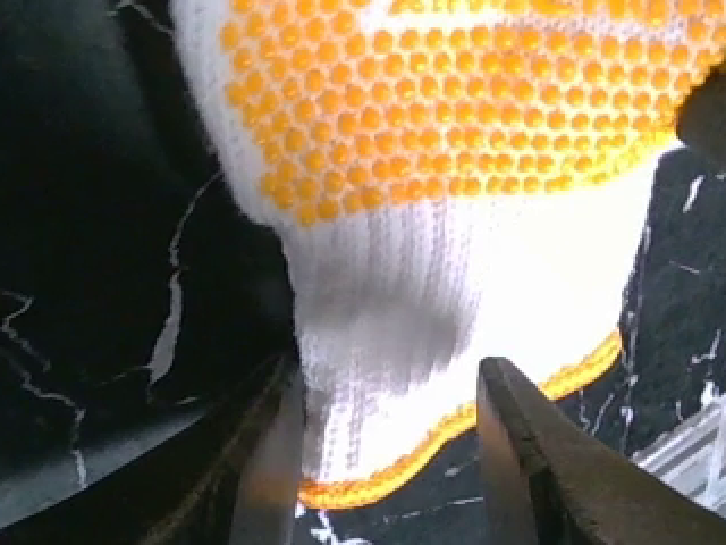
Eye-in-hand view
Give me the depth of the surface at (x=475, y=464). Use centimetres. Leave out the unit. 20.3
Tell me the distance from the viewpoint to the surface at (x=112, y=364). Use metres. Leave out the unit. 0.132
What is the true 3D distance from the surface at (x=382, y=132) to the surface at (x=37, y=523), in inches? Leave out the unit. 2.6
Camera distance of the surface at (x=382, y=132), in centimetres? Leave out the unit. 12.2
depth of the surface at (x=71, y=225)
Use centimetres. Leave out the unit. 11.5
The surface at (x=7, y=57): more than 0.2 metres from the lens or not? no
